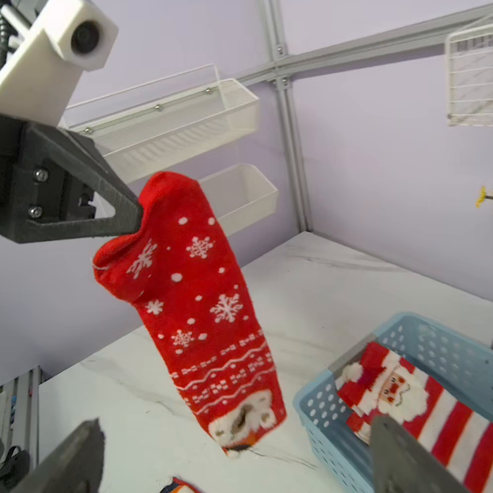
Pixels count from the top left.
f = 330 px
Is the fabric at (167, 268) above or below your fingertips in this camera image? The fabric at (167, 268) appears above the fingertips in the camera image.
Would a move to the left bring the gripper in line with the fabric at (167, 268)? yes
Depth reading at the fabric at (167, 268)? The camera is 0.202m from the fabric at (167, 268).
